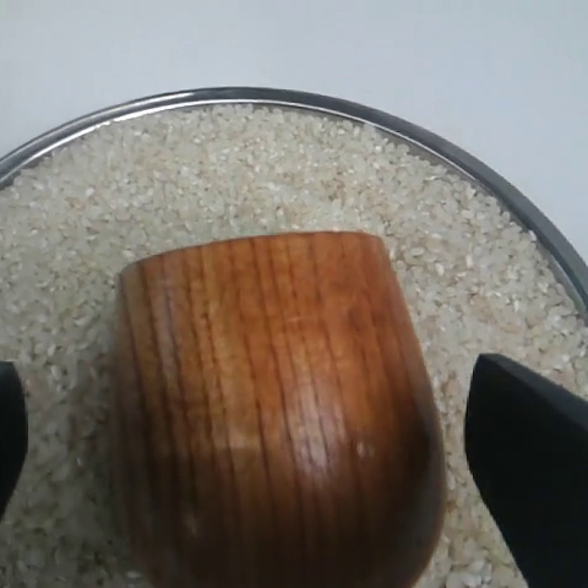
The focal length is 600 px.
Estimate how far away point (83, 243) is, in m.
0.192
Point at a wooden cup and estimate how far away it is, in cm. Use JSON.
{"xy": [275, 392], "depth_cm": 10.8}
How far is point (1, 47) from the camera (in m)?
0.298
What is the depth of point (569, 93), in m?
0.276
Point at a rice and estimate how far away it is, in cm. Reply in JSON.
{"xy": [214, 184], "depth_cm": 20.8}
